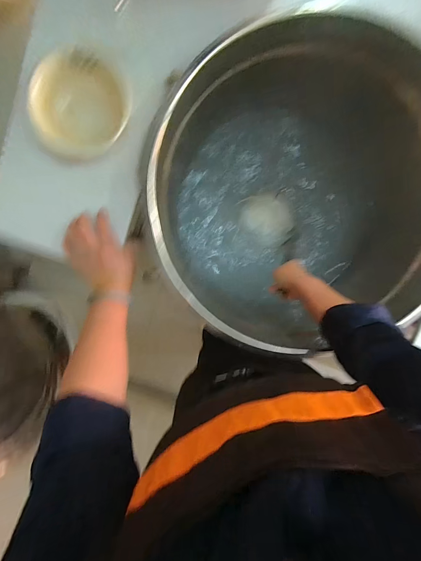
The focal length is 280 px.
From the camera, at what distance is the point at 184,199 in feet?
2.33

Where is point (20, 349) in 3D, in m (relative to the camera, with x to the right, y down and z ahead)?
(-0.614, 0.225, 0.898)

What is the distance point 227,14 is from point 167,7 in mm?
100

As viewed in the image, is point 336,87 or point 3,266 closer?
point 336,87

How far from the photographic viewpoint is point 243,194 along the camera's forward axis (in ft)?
2.42

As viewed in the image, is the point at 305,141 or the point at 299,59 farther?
the point at 305,141

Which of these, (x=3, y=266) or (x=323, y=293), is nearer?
(x=323, y=293)

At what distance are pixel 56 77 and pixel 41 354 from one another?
0.88 meters

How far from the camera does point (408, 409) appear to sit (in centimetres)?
30.7

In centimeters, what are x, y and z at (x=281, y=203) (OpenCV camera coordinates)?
(18.6, -20.2, 72.7)

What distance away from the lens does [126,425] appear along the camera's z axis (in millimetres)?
334

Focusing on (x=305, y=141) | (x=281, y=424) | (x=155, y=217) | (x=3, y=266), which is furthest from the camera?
(x=3, y=266)

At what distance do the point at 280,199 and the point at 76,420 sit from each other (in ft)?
2.14

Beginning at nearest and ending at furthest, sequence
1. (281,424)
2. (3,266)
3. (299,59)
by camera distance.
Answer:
(281,424) < (299,59) < (3,266)

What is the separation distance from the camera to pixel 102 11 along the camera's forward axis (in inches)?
17.22

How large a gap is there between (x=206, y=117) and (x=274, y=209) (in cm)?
27.9

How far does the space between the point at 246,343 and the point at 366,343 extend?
0.18m

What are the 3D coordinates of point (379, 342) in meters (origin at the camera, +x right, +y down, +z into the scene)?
(0.213, 0.079, 0.350)

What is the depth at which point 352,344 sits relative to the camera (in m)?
0.39

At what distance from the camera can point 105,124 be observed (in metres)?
0.45

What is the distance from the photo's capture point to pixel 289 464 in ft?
0.62

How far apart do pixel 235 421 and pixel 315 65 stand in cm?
74.9

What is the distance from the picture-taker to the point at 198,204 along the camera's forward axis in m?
0.73
